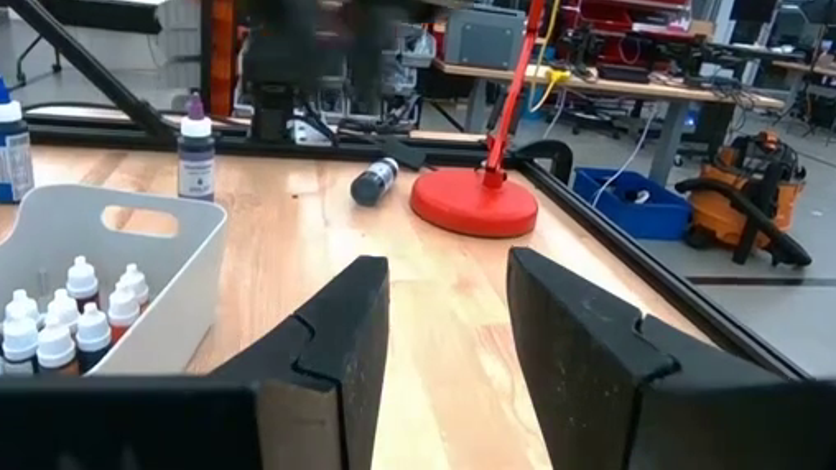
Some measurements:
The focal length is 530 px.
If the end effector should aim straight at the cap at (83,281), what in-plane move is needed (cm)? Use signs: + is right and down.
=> -20.8, 12.0
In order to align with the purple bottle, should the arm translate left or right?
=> left
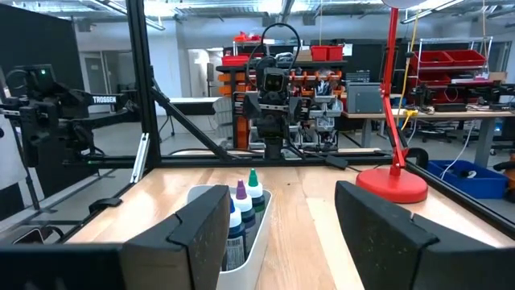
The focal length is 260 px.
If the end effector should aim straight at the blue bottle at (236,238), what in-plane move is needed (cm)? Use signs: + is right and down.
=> -3.6, 14.7
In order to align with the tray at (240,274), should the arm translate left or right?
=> left
